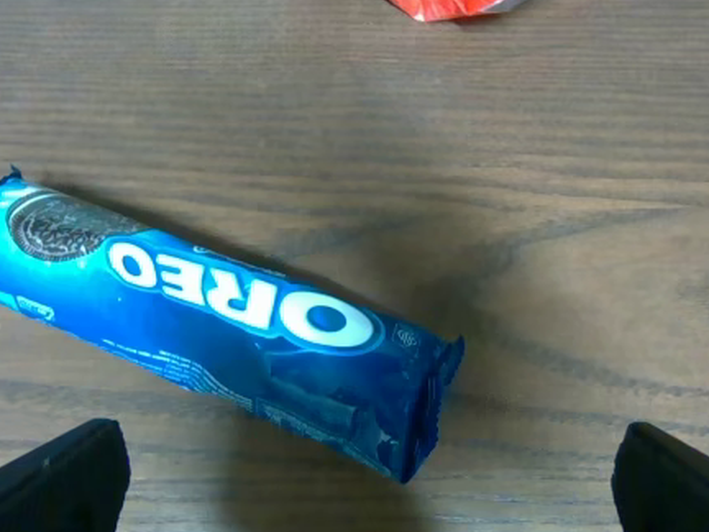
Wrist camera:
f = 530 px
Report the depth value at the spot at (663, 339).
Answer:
19.5 centimetres.
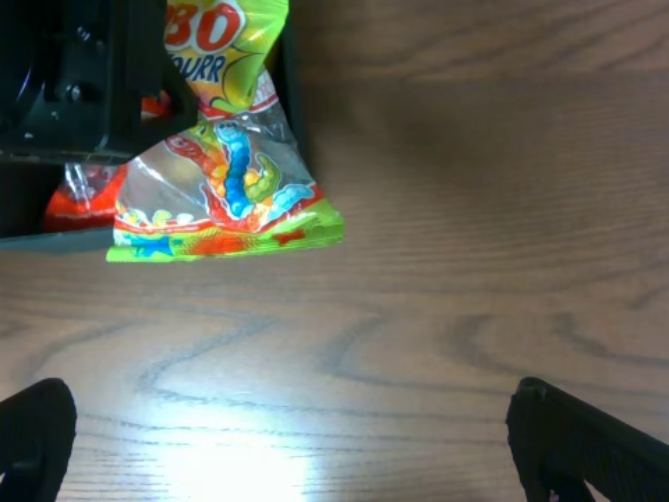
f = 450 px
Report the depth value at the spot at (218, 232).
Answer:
22.0 centimetres.
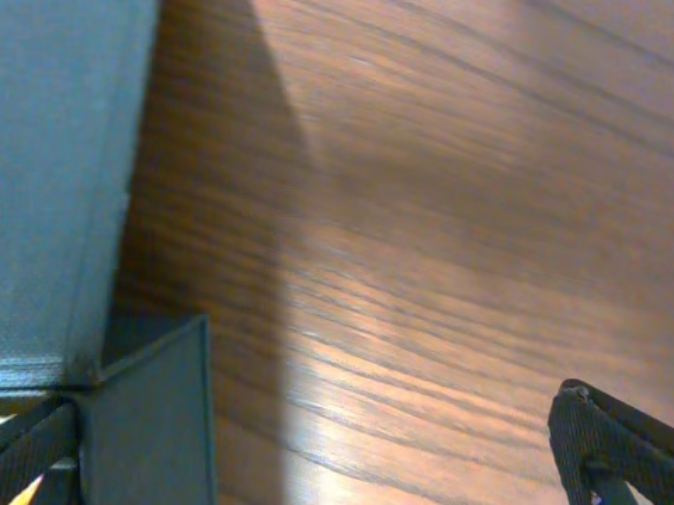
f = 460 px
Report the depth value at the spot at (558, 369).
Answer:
16.5 centimetres.
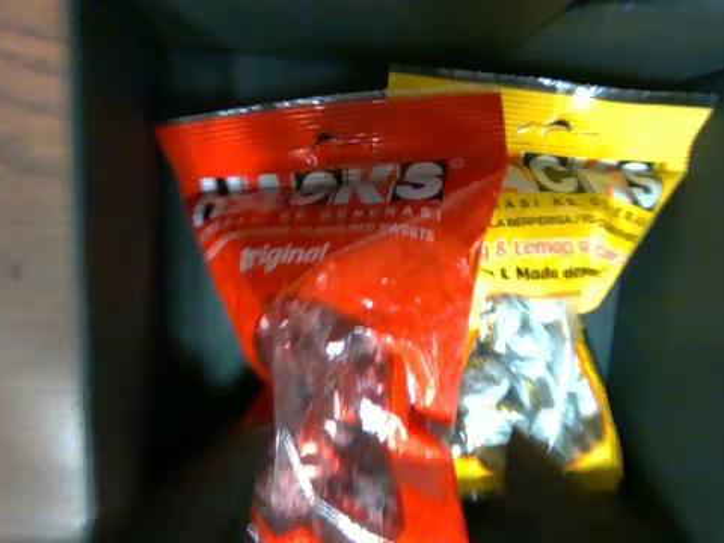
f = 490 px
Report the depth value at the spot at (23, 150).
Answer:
17.3 centimetres.
